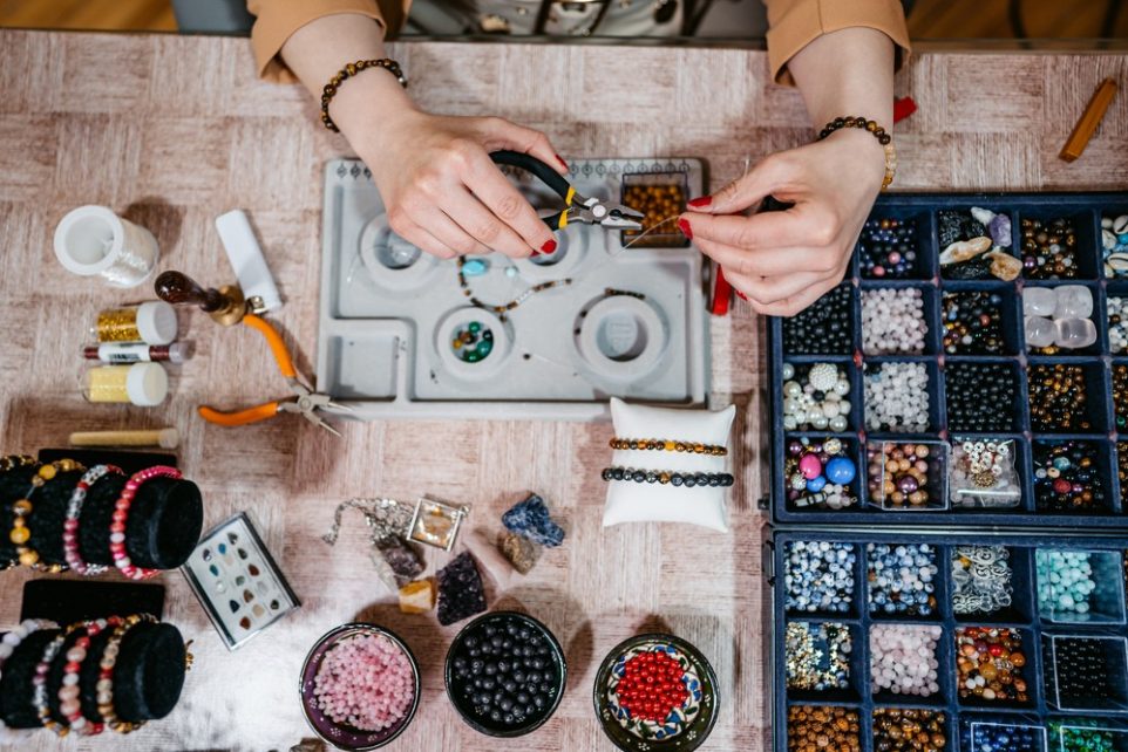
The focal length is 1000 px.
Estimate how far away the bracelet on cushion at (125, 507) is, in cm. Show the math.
Opposite edges: (157, 465), (131, 579)
Physical size ≈ 7.2 cm
Size in pixels = √((157 − 131)² + (579 − 465)²) = 117 px
Distance = focal length × physical size / size in pixels = 1000 × 7.2 / 117 = 61.5 cm
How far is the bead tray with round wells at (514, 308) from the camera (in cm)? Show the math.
Opposite edges: (318, 291), (707, 294)
Physical size ≈ 28.7 cm
Size in pixels = √((707 − 318)² + (294 − 291)²) = 389 px
Distance = focal length × physical size / size in pixels = 1000 × 28.7 / 389 = 73.8 cm
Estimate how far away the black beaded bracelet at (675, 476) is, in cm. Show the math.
Opposite edges: (601, 474), (733, 481)
Physical size ≈ 9.0 cm
Size in pixels = √((733 − 601)² + (481 − 474)²) = 132 px
Distance = focal length × physical size / size in pixels = 1000 × 9.0 / 132 = 68.2 cm
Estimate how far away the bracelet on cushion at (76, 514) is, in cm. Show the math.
Opposite edges: (97, 464), (83, 575)
Physical size ≈ 6.9 cm
Size in pixels = √((97 − 83)² + (575 − 464)²) = 112 px
Distance = focal length × physical size / size in pixels = 1000 × 6.9 / 112 = 61.6 cm
